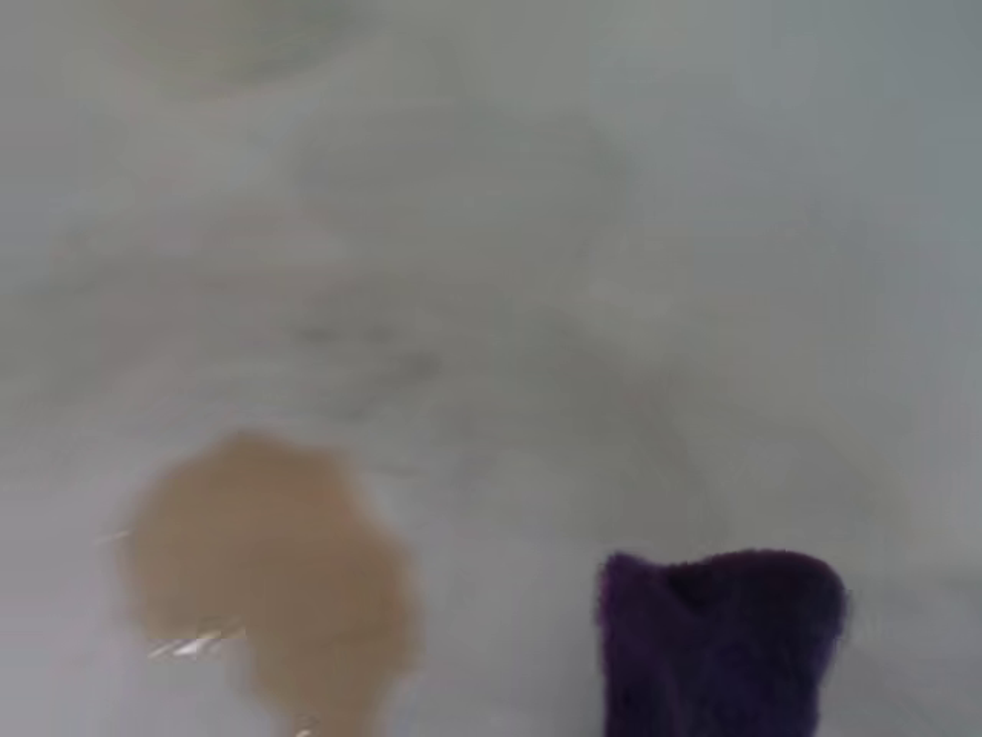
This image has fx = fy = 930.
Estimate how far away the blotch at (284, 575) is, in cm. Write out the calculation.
Actual span ≈ 8.5 cm
Edges: (151, 487), (412, 660)
Span in pixels = √((412 − 151)² + (660 − 487)²) = 313 px
Depth = focal length × actual span ÷ span in pixels = 930 × 8.5 ÷ 313 = 25.3 cm
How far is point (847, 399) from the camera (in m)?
0.27
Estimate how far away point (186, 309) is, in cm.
27.5
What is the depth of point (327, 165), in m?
0.30
